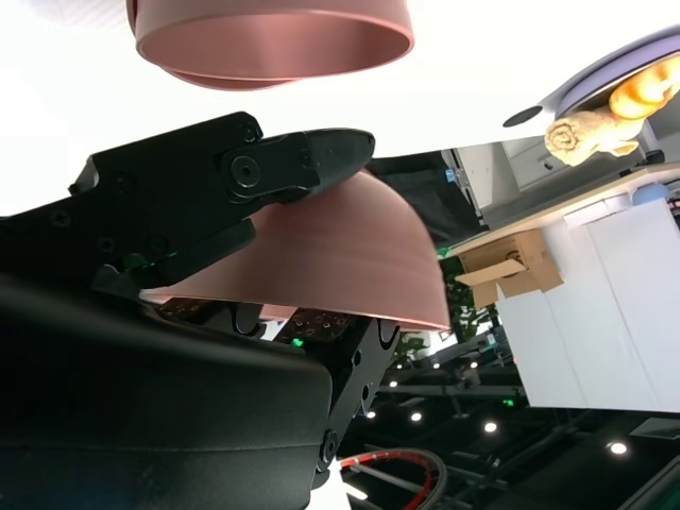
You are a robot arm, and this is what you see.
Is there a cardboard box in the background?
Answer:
Yes, there is a brown cardboard box in the background.
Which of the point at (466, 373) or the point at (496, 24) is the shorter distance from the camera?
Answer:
point at (496, 24)
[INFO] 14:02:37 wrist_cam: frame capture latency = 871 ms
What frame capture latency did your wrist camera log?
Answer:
871 ms
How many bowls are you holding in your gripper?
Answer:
One bowl
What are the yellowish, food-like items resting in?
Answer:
They are resting in a light purple container.
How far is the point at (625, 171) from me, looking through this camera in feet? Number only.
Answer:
5.1
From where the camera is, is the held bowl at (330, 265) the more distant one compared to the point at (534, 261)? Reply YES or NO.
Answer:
NO
